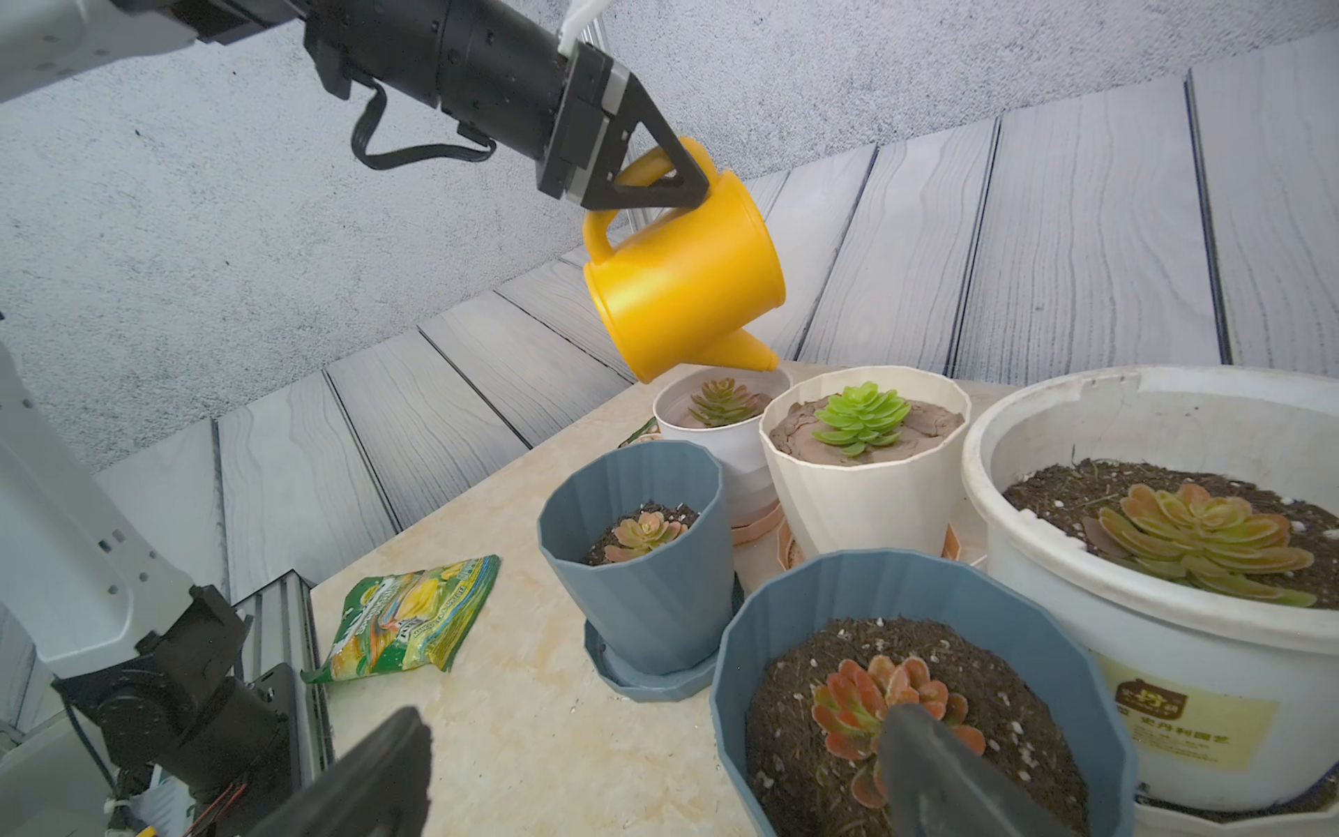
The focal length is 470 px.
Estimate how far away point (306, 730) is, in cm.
39.1
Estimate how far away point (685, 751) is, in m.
0.303
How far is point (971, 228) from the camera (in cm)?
50.2
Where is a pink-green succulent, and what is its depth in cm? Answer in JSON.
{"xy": [722, 402], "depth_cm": 42.3}
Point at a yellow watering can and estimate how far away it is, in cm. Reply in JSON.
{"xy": [684, 290], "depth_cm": 30.9}
